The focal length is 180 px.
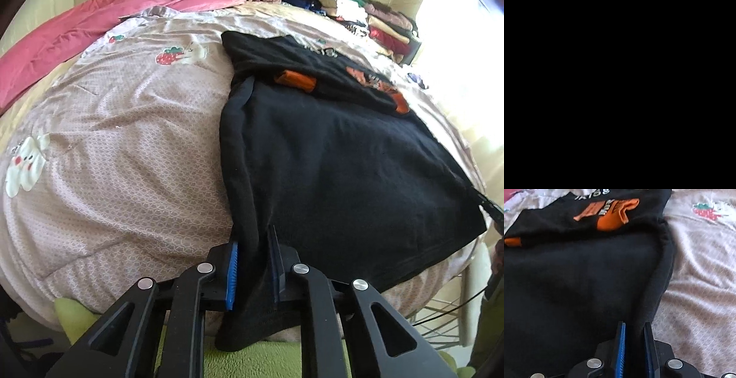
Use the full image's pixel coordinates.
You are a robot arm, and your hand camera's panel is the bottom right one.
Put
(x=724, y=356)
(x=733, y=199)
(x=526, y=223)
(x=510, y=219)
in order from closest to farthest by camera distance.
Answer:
(x=724, y=356)
(x=733, y=199)
(x=526, y=223)
(x=510, y=219)

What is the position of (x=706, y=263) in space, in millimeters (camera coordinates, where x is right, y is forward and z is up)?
(99, 196, 24)

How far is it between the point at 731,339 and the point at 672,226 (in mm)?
181

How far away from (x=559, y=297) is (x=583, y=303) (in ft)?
0.12

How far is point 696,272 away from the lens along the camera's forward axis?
0.19 meters

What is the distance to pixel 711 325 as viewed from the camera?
0.489 ft

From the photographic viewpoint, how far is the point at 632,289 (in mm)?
188

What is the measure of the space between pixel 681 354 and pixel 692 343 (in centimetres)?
1.3

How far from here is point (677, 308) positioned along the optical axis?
172 millimetres

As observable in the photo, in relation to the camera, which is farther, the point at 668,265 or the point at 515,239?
the point at 515,239

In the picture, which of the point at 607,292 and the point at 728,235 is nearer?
the point at 607,292

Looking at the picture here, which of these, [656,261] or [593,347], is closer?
[593,347]

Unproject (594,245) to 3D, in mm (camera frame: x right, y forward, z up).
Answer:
(-38, 264, 56)

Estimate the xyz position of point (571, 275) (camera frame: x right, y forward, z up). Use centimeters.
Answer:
(-5.8, 21.9, 0.9)

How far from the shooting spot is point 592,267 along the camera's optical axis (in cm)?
22.3

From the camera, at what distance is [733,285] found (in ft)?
0.55

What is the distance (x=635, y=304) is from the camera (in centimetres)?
17.4

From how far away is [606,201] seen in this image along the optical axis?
1.160 feet

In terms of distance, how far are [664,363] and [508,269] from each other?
293 mm

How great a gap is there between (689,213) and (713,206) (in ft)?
0.21

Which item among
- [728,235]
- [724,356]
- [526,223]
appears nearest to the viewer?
[724,356]

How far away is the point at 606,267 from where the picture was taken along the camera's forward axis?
0.22 metres

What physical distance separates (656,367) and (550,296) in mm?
171
